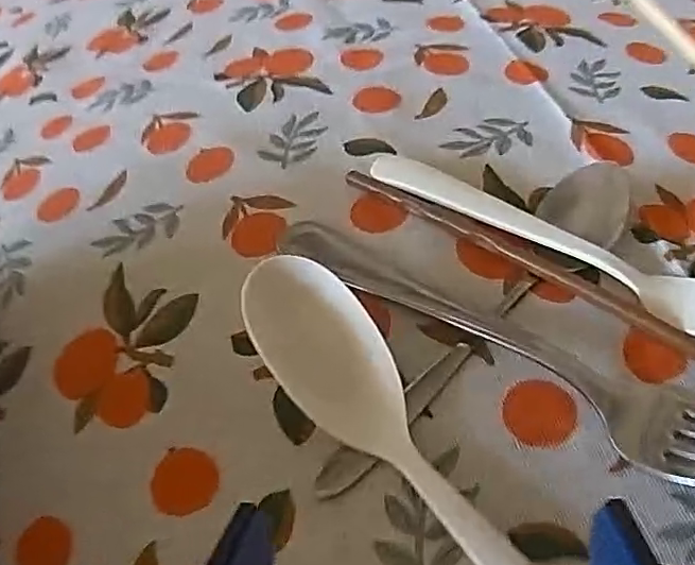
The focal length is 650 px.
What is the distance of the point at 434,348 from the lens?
192 millimetres

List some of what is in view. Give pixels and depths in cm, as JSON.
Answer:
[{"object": "white spoon", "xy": [330, 351], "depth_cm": 18.0}]

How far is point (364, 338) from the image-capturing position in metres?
0.181

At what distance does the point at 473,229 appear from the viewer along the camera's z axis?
215mm

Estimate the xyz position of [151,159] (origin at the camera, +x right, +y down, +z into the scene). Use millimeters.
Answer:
(-86, -54, 273)

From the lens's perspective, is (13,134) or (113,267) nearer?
(113,267)

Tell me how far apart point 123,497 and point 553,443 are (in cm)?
12.2

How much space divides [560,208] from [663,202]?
44 mm

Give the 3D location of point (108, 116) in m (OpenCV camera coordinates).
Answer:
(-0.120, -0.084, 0.304)

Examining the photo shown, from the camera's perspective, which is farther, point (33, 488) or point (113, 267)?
point (113, 267)

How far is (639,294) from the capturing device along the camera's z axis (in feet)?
0.628

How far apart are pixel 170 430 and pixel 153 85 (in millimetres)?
201

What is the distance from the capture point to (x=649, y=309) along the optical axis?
0.618 feet

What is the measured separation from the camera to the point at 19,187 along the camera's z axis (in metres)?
0.280

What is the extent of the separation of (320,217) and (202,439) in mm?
91

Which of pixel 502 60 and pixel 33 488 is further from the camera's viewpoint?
pixel 502 60

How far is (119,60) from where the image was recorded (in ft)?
1.132

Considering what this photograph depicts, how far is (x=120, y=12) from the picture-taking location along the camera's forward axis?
0.395 metres
